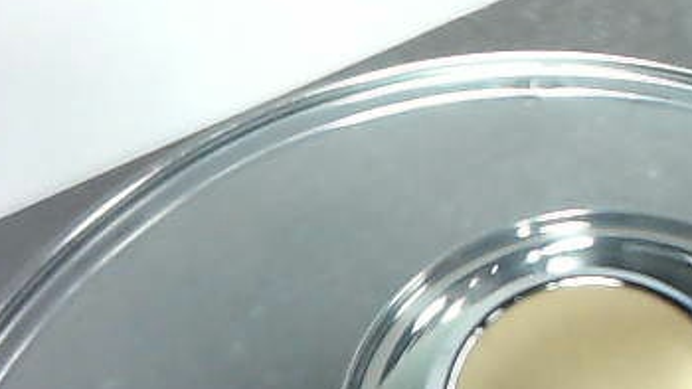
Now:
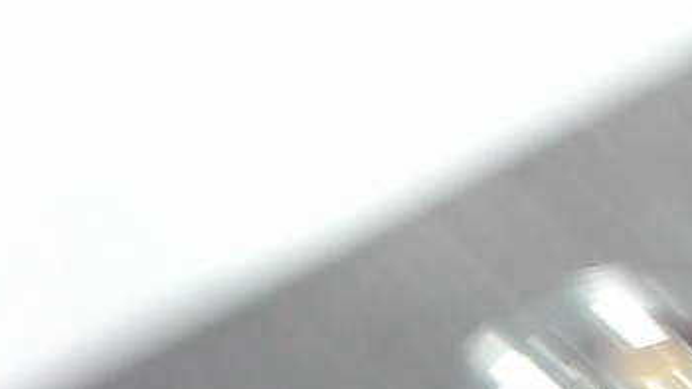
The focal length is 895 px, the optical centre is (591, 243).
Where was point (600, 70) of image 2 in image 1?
out of view
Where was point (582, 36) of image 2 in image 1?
out of view
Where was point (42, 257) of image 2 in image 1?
out of view
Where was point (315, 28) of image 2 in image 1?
out of view
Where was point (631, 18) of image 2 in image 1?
out of view
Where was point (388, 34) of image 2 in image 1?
out of view
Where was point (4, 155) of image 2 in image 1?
out of view
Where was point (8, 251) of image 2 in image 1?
out of view
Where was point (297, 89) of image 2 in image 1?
out of view
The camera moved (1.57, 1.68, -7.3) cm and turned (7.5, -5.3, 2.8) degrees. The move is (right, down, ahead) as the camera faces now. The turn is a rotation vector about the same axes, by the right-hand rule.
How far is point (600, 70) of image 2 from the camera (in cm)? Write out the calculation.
Match in image 1: out of view, so can't triangulate
Depth ≈ 101.8 cm
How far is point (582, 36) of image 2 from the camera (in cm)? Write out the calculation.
Match in image 1: out of view, so can't triangulate
Depth ≈ 97.7 cm
